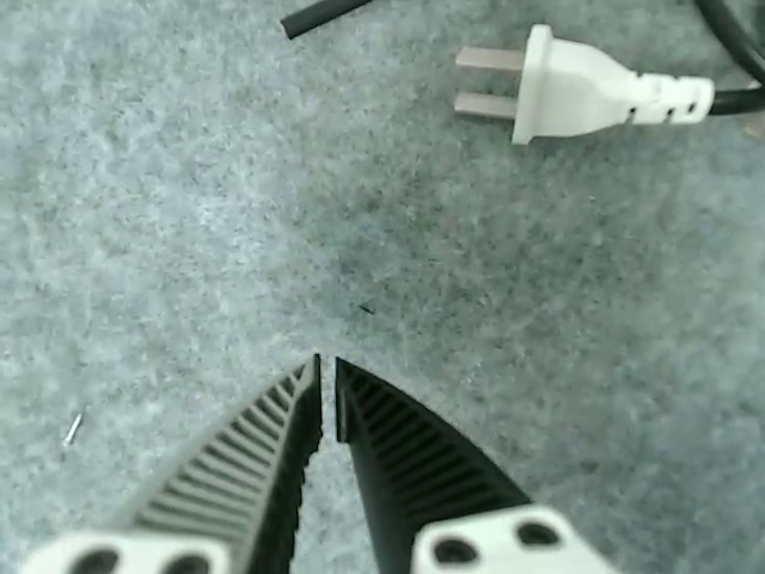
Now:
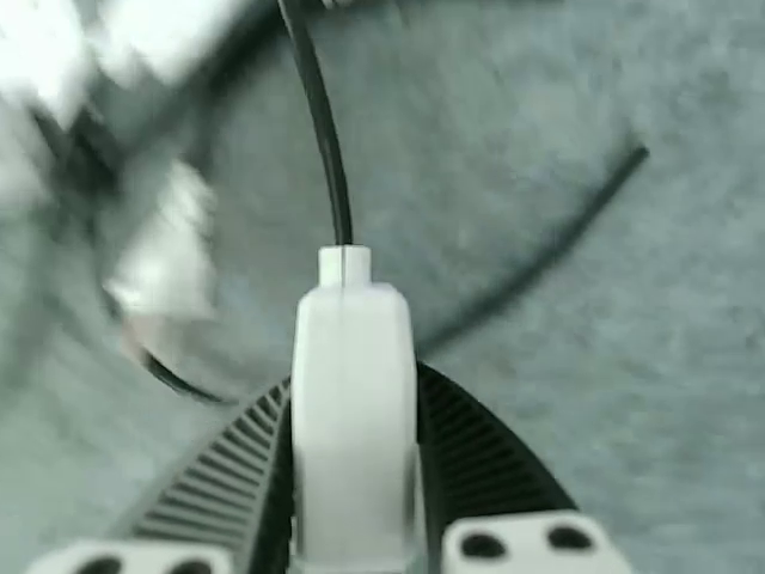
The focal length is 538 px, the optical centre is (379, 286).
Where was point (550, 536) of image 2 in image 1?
on the gripper
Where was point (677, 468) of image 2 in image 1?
out of view
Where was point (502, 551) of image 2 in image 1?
on the gripper
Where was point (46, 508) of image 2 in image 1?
[357, 136]
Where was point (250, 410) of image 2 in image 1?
on the gripper
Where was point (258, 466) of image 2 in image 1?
on the gripper
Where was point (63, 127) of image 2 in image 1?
out of view
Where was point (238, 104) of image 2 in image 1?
out of view
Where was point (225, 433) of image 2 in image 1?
on the gripper
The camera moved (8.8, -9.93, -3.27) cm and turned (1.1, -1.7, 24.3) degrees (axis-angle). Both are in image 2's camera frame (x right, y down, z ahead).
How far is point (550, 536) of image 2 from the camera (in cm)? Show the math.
Match in image 1: it moves with the camera, so can't triangulate
Depth ≈ 7.5 cm
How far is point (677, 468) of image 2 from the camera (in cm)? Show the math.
Match in image 1: out of view, so can't triangulate
Depth ≈ 16.6 cm
